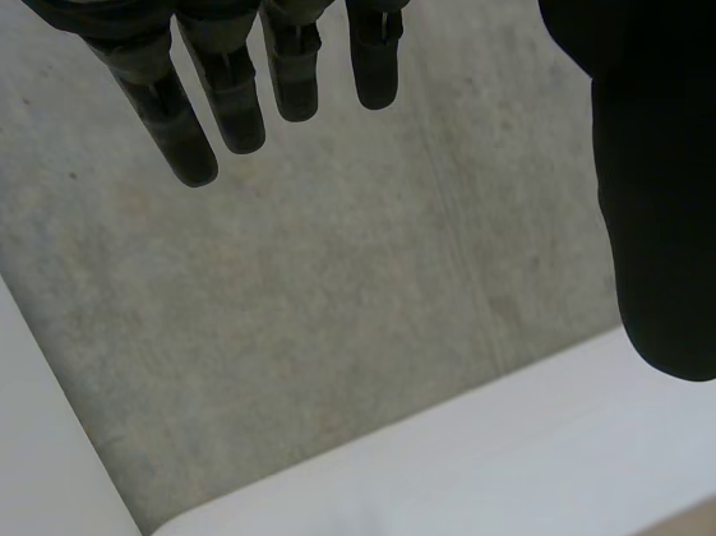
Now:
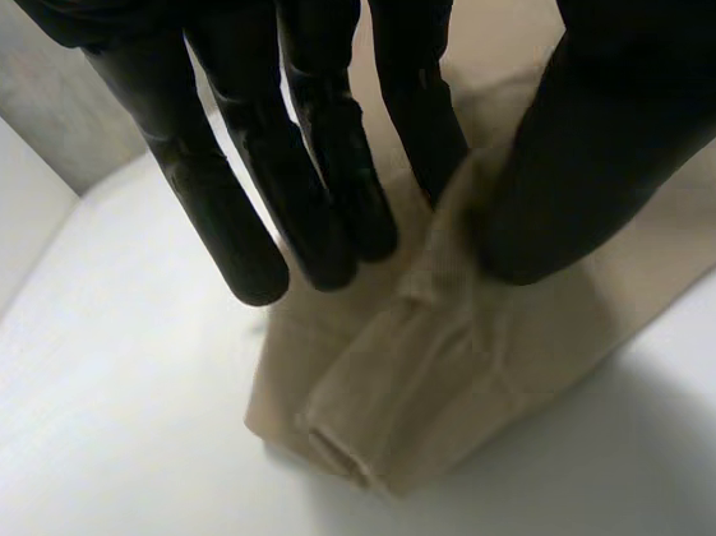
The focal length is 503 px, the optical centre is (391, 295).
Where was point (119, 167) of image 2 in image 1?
[190, 510]
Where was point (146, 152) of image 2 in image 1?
[220, 497]
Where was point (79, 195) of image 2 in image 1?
[144, 535]
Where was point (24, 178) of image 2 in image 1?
[104, 533]
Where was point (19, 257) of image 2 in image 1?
out of view
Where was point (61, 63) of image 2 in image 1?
[171, 418]
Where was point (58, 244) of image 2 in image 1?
out of view
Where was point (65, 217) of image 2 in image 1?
out of view
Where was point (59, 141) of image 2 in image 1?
[144, 481]
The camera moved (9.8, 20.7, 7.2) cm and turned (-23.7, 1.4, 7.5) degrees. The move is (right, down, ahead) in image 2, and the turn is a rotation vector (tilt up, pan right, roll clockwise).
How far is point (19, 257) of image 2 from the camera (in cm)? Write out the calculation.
Same point in image 1: out of view, so can't triangulate
Depth ≈ 50.5 cm
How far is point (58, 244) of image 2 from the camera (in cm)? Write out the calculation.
Same point in image 1: out of view, so can't triangulate
Depth ≈ 53.8 cm
